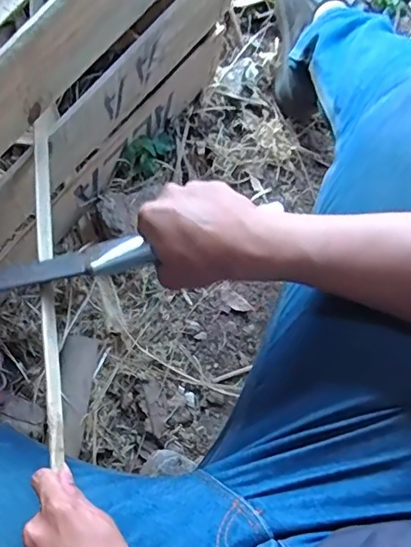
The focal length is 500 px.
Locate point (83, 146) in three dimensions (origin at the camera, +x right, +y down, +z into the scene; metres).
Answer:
(-0.148, -0.145, 0.604)

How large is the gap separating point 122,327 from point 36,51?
34.8 cm

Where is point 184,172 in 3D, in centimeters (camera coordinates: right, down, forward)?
(-3.8, -14.3, 78.5)

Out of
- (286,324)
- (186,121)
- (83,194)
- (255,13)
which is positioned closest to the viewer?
(286,324)

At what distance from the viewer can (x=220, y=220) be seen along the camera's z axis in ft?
1.362

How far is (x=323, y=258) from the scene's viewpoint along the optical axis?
0.380m

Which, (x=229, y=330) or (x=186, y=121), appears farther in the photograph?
(x=186, y=121)

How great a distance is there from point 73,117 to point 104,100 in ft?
0.161

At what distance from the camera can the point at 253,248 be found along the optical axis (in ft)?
1.302

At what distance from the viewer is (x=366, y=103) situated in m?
0.543

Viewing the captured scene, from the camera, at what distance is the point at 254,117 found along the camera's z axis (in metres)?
0.829

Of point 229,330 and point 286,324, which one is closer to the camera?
point 286,324

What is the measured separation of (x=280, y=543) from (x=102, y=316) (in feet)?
1.362

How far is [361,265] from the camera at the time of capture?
0.374 m

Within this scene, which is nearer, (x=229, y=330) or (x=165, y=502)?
(x=165, y=502)

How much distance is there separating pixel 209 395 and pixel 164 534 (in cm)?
30.0

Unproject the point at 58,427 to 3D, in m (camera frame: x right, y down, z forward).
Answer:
(-0.124, 0.130, 0.388)

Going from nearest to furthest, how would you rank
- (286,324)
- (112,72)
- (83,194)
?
(286,324) → (112,72) → (83,194)

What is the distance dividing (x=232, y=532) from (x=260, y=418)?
0.106 metres

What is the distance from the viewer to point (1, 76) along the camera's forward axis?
0.423 meters

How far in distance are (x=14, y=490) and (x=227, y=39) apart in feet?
2.457

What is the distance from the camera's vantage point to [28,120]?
1.593 ft

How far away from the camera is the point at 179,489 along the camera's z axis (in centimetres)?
39.8
